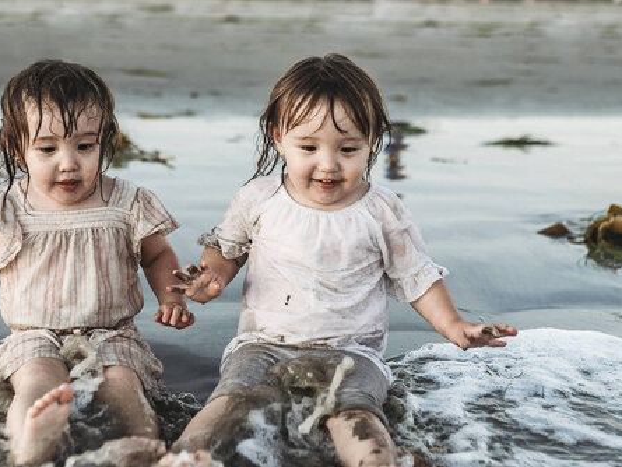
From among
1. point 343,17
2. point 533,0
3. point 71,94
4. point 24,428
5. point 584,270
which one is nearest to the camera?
point 24,428

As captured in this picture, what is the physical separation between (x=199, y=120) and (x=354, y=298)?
5546mm

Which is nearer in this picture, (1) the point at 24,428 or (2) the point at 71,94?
(1) the point at 24,428

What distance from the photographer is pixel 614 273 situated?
4.42 meters

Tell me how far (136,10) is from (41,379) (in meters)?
22.5

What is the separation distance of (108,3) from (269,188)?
25.4m

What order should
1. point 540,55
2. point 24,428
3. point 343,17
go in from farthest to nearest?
point 343,17, point 540,55, point 24,428

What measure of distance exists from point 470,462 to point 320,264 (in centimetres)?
81

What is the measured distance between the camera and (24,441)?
7.27ft

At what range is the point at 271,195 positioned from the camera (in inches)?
120

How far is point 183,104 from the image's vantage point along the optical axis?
9.31 m

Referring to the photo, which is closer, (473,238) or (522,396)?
(522,396)

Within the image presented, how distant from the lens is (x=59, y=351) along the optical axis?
2793 millimetres

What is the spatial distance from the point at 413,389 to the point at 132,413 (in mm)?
1005

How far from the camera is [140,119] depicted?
8.20 meters

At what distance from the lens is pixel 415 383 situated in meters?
3.11

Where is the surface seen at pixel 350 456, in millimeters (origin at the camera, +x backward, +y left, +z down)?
(-2326, -100, 573)

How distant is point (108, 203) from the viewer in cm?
297

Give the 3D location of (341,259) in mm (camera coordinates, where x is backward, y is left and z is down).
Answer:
(-2973, -100, 85)

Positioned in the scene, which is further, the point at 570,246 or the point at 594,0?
the point at 594,0

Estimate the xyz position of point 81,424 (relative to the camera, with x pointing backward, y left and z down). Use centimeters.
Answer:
(-251, 65, 54)

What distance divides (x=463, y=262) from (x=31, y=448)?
264 cm

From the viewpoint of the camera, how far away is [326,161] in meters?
2.84
